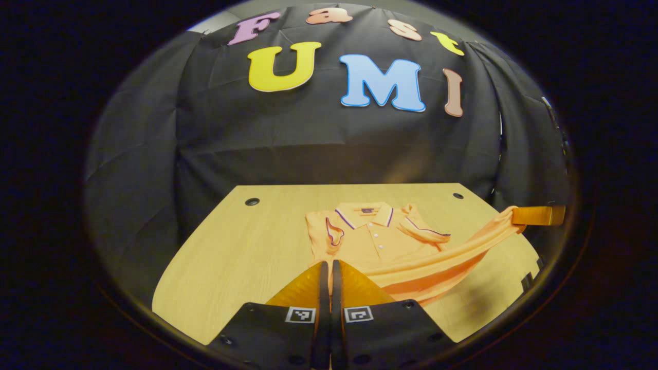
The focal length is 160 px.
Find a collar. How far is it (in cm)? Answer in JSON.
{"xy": [355, 220], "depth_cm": 48.4}
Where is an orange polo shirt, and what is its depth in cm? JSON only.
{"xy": [376, 235], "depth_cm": 41.5}
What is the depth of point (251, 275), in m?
0.273
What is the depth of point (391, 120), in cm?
61.3
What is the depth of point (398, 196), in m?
0.616
